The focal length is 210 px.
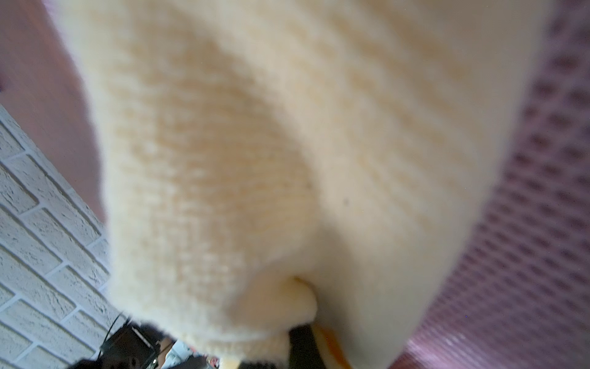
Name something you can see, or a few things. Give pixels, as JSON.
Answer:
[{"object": "bag", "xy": [542, 191]}, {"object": "cloth", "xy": [287, 128]}]

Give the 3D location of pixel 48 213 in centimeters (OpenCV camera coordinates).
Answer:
(-58.3, 7.4, 50.5)

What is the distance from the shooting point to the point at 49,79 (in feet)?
0.45

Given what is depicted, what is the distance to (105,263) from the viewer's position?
593 millimetres

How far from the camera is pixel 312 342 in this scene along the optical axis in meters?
0.07

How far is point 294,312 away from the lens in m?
0.07

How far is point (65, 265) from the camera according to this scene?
1.755 feet

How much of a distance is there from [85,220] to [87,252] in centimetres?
8.3

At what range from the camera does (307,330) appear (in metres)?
0.08

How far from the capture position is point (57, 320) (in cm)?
53.3

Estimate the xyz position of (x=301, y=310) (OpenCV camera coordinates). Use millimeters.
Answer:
(6, 42, 73)

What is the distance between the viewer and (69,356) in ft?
1.83
